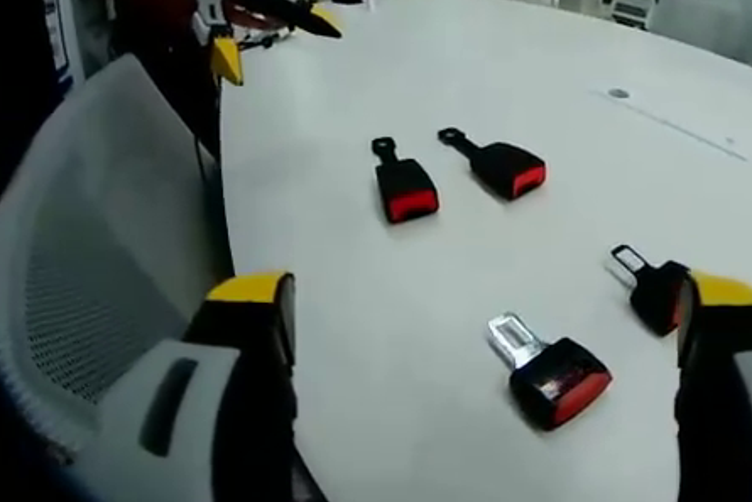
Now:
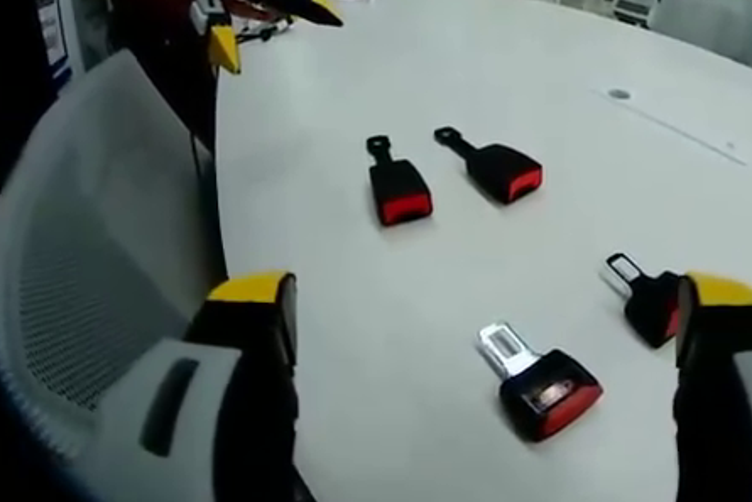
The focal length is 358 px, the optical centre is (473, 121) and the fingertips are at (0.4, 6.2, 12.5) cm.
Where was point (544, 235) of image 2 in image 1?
[549, 230]
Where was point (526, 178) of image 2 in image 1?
[529, 175]
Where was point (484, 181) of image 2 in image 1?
[488, 178]
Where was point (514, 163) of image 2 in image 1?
[518, 160]
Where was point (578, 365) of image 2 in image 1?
[587, 353]
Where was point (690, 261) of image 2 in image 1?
[692, 252]
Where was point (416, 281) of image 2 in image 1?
[423, 276]
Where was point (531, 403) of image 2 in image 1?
[543, 391]
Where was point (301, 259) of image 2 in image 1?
[305, 258]
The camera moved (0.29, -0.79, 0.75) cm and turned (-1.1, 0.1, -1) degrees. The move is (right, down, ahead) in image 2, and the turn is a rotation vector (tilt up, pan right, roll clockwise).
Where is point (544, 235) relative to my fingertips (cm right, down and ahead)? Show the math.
Match in image 1: (549, 230)
Lens distortion: too large to triangulate
Depth by eye ~ 30.2 cm
Right of the camera ~ 6.3 cm
Down from the camera ~ 10.1 cm
From the fingertips = (right, down, depth) - fingertips = (6.3, 10.1, 30.2) - (0.4, 6.2, 12.5) = (5.9, 3.9, 17.7) cm
Would the fingertips close on that exact spot? no
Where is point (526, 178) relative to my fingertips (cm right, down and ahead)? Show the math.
Match in image 1: (529, 175)
Lens distortion: small
Corrected for the turn = (529, 175) rotated by (1.1, -0.1, 1) degrees = (527, 169)
Shift in y = 169 - 178 = -9 px, too small to triangulate
Depth by eye ~ 33.6 cm
Right of the camera = (x - centre x) * depth / focal length = (526 - 473) * 33.6 / 358 = 5.0 cm
Down from the camera = (y - centre y) * depth / focal length = (178 - 121) * 33.6 / 358 = 5.3 cm
From the fingertips = (right, down, depth) - fingertips = (5.0, 5.3, 33.6) - (0.4, 6.2, 12.5) = (4.6, -0.9, 21.1) cm
Would the fingertips close on that exact spot? no
